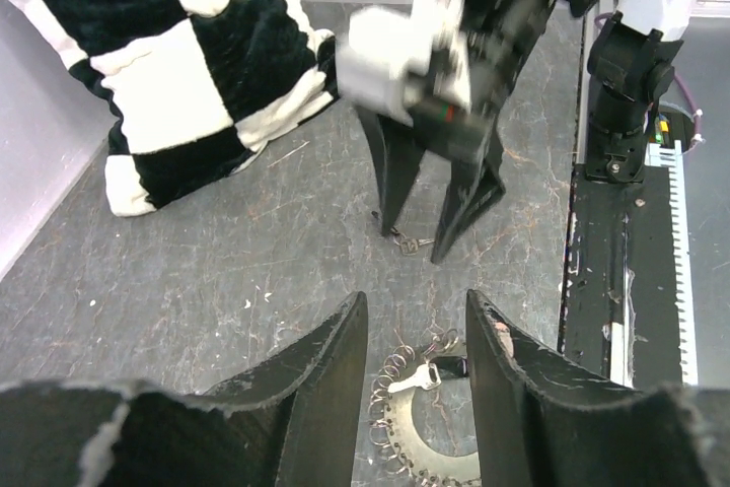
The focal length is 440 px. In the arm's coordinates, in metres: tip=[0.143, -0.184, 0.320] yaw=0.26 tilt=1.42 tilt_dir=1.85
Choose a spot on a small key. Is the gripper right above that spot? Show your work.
Small key: pixel (424, 379)
Spot straight below the gripper: (462, 432)
Error right in the image ≈ -0.035 m
Error up in the image ≈ 0.050 m
Image right, in the arm's axes = (cos(yaw), sin(yaw)) = (cos(0.26), sin(0.26)) = (0.966, 0.257)
Image up, in the arm's axes = (-sin(yaw), cos(yaw)) = (-0.257, 0.966)
Move = error right × image right + error up × image up = -0.035 × (0.966, 0.257) + 0.050 × (-0.257, 0.966) = (-0.047, 0.039) m
Goal = tip + move = (0.143, -0.184) + (-0.047, 0.039) = (0.096, -0.145) m
Length of the move = √((-0.047)² + 0.039²) = 0.061 m
Lined up (within 0.02 m)? 0.061 ≥ 0.02, so no
